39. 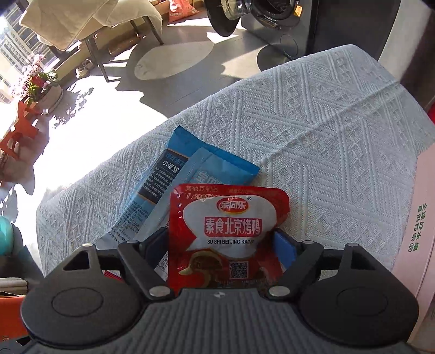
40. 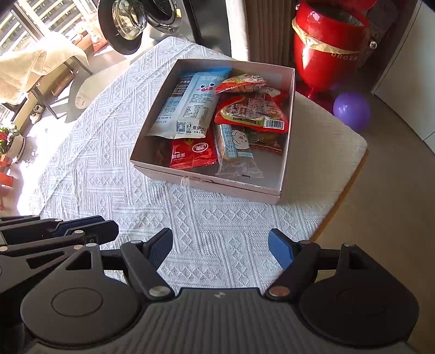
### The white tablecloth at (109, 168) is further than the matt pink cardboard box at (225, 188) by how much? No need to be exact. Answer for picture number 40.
9 centimeters

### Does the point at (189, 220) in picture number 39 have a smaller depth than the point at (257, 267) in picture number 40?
yes

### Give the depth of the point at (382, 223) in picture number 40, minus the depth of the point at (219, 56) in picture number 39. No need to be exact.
-33 centimeters

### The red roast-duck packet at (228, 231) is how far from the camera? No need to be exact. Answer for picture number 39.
12 centimeters

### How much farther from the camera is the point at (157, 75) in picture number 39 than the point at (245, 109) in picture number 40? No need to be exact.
79 centimeters

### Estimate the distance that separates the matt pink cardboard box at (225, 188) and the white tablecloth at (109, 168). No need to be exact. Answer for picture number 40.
23 centimeters

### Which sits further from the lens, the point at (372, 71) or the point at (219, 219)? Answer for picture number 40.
the point at (372, 71)

